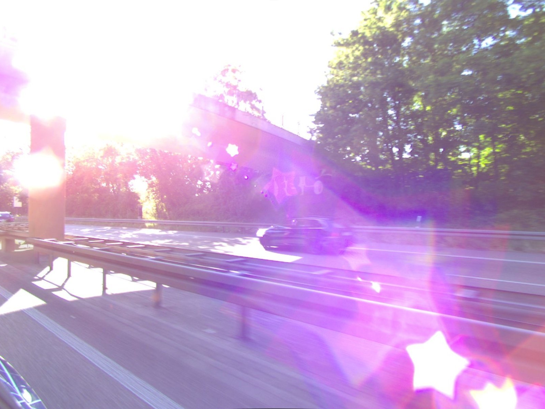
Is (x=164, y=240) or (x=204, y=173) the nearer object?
(x=164, y=240)

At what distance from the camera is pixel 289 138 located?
1989cm

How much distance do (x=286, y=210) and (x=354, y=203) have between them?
7669 mm

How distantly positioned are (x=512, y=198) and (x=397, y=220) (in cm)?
600

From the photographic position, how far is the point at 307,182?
30600 millimetres

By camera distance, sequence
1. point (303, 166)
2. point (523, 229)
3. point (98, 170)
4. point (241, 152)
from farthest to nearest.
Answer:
point (98, 170), point (303, 166), point (241, 152), point (523, 229)

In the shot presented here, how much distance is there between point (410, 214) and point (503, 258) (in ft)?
31.2

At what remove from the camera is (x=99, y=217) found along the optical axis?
46603mm

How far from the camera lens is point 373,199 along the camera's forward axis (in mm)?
21508

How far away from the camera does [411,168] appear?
1933cm

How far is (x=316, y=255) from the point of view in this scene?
13.0 meters

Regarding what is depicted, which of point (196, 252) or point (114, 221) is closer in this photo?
point (196, 252)

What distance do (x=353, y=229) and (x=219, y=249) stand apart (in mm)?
6242

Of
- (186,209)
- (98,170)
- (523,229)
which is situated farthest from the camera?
(98,170)

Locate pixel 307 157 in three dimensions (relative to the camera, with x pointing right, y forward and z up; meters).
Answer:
(2.61, 25.20, 3.40)

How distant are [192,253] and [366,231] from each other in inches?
274

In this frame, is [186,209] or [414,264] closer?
[414,264]

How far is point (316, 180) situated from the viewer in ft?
97.5

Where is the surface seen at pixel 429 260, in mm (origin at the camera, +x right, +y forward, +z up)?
(5157, 11159, -1783)

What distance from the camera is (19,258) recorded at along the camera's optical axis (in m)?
11.0

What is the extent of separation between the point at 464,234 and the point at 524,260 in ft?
12.0

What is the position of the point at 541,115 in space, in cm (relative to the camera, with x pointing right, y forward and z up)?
(1325, 1660, 425)

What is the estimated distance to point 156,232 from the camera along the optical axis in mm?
26739
